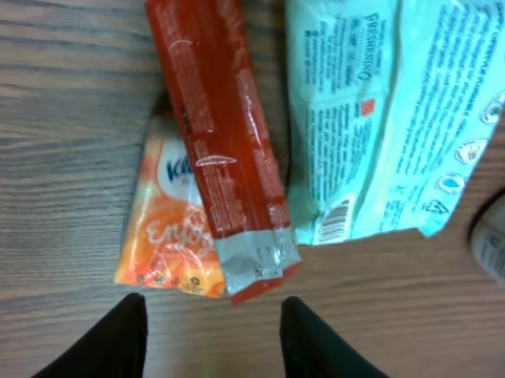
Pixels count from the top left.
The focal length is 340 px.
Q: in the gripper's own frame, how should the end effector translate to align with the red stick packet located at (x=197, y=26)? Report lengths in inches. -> left 0.2 inches, then up 2.9 inches
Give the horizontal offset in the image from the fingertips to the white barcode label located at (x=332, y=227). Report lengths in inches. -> right 2.1 inches
